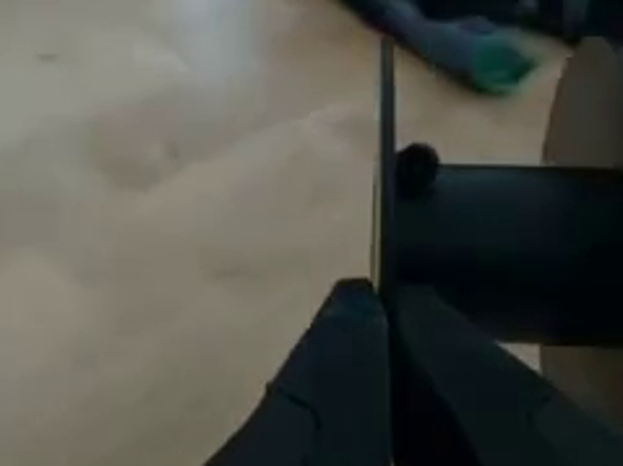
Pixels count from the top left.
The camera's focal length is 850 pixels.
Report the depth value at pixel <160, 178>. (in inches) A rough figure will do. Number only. 13
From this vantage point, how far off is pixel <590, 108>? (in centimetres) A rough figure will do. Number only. 14
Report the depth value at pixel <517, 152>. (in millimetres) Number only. 462
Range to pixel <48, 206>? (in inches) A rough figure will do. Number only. 11
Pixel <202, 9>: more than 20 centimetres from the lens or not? Yes.
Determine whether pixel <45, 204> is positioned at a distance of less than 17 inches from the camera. Yes.
